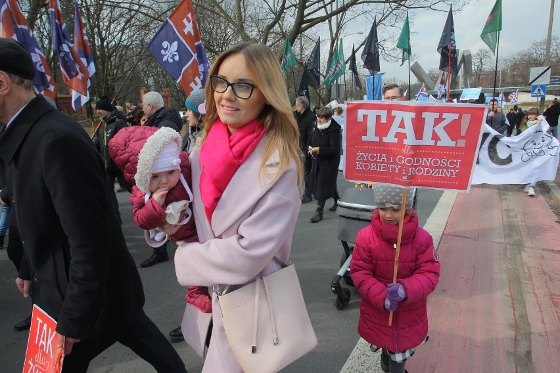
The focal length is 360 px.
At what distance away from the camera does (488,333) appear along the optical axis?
3025 millimetres

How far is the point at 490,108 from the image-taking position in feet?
37.9

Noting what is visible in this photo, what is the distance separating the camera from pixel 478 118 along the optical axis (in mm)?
2062

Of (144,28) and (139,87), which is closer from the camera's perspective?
(144,28)

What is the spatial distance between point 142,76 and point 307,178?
32298 mm

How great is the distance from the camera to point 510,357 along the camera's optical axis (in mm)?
2742

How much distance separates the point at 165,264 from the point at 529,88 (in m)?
41.2

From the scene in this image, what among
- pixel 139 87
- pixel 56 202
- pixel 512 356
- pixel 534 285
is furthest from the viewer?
pixel 139 87

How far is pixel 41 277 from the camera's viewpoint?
1563mm

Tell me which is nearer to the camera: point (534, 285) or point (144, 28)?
point (534, 285)

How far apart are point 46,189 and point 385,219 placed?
1915 mm

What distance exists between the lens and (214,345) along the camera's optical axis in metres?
1.51

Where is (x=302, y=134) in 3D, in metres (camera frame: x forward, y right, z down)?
(7.41, 0.45, -1.08)

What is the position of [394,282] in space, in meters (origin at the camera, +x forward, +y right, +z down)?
(2.24, 0.71, 0.59)

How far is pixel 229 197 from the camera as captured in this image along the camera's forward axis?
138 centimetres

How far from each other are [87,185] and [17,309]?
3066mm

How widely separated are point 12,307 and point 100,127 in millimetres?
3556

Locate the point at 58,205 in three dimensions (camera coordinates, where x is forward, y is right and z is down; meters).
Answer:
(1.39, -0.86, 0.07)

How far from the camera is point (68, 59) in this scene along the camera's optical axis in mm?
6164

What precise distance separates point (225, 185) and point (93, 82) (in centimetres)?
3140

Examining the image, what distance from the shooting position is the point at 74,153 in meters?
1.41

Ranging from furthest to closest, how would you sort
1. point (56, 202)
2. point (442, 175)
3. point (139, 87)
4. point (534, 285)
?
point (139, 87), point (534, 285), point (442, 175), point (56, 202)

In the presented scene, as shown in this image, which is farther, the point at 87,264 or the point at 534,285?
the point at 534,285
